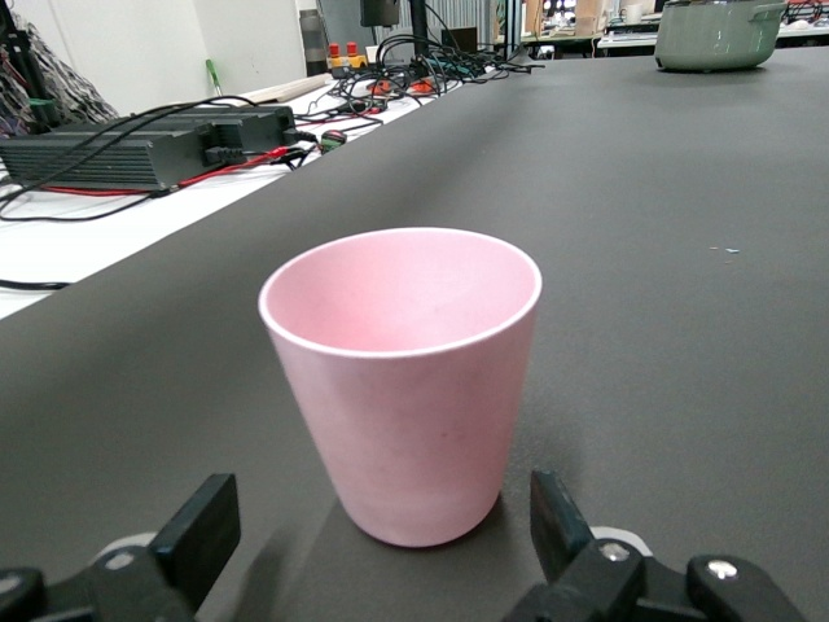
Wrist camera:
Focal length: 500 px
(1) What is the distance between the camera and the cup?
Solution: 11.1 centimetres
(2) I'm about to grab the cup. How wide is it?
Solution: 6.6 centimetres
(3) I need the length of the cup.
Solution: 9.8 centimetres
